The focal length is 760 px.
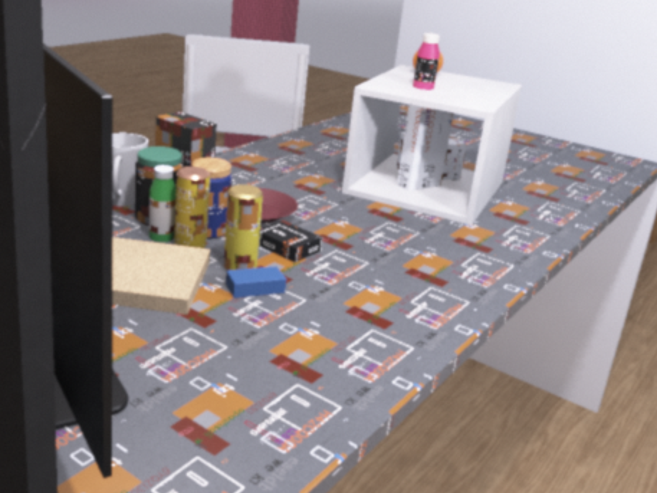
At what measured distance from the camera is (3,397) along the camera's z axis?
0.41 meters

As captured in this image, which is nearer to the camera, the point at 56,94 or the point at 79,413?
the point at 56,94

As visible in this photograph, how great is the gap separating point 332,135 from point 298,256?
0.74 meters

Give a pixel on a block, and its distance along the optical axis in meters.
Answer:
(255, 282), 1.114 meters

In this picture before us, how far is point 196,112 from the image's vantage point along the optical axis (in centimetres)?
260.4

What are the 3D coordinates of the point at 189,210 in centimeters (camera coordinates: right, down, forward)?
(-22.3, -5.7, 119.5)

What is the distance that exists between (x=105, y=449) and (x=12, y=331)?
289mm

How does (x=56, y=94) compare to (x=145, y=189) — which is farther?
(x=145, y=189)

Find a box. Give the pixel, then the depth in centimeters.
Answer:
[289, 240], 125.2 centimeters

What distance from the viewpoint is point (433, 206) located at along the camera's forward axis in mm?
1509

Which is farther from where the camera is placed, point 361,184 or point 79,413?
point 361,184

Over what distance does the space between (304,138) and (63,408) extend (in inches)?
45.77

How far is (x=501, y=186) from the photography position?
1698 mm

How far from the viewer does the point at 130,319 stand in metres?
1.02

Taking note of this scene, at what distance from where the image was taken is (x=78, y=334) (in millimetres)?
663

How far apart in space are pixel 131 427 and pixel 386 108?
101.6cm

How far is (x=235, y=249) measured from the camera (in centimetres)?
116.0

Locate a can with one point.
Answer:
(242,227)

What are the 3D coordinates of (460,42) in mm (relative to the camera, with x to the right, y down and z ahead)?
(374, -581, 2170)

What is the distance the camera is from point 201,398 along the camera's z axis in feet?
2.92
